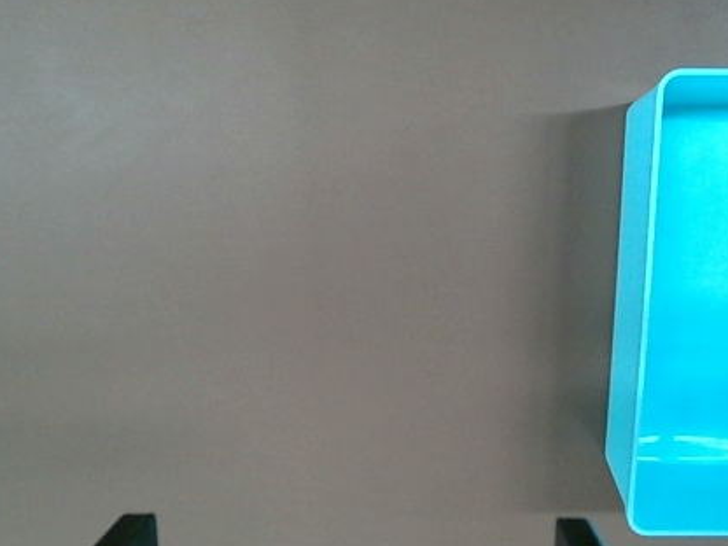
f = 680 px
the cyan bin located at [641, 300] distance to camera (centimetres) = 46
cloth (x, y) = not in this picture
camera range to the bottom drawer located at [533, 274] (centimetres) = not in the image
